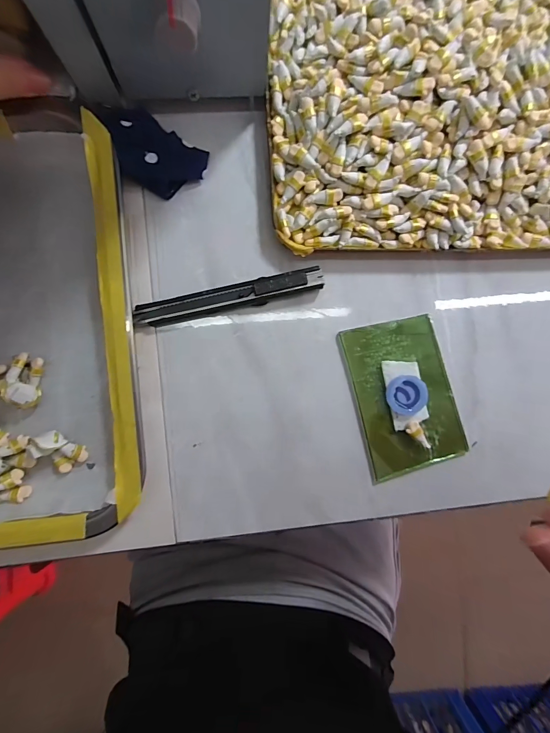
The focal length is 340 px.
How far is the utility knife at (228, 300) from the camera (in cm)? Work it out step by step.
Opposite edges: (132, 320), (323, 278)
Actual size parallel to the image plane ≈ 12.9 cm
Apparent size = sqrt((323 - 132)^2 + (320 - 278)^2) = 196 px
Depth = focal length * actual size / apparent size = 340 * 12.9 / 196 = 22.4 cm
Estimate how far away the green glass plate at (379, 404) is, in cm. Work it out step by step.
Opposite edges: (382, 322), (420, 469)
Actual size parallel to the image plane ≈ 10.4 cm
Apparent size = sqrt((420 - 382)^2 + (469 - 322)^2) = 152 px
Depth = focal length * actual size / apparent size = 340 * 10.4 / 152 = 23.3 cm
